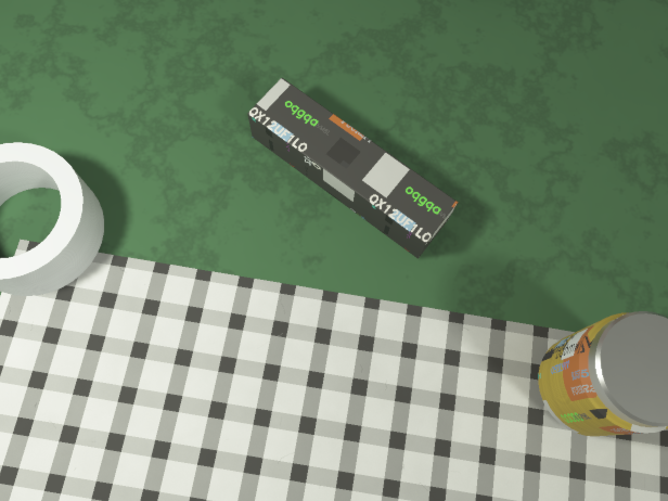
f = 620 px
<question>Distance between pixel (26, 294) and the box at pixel (350, 167) please
[cm]</question>
<answer>26.7 cm</answer>
<question>I need to know: is the box at pixel (350, 167) over 81 cm from the camera?</question>
<answer>No</answer>
<question>How far into the scene is pixel (611, 367), counting from the camera? [cm]</question>
<answer>37.4 cm</answer>
<question>is the jar at pixel (625, 375) further away than 23 cm from cam</question>
<answer>Yes</answer>
<question>Give an estimate of the distance between the jar at pixel (625, 375) and pixel (84, 257). [cm]</question>
<answer>39.0 cm</answer>
<question>Tell me the distance between the camera and pixel (84, 257). [cm]</question>
<answer>47.8 cm</answer>
<question>Tell me the distance between the camera and pixel (245, 254). [cm]</question>
<answer>49.9 cm</answer>
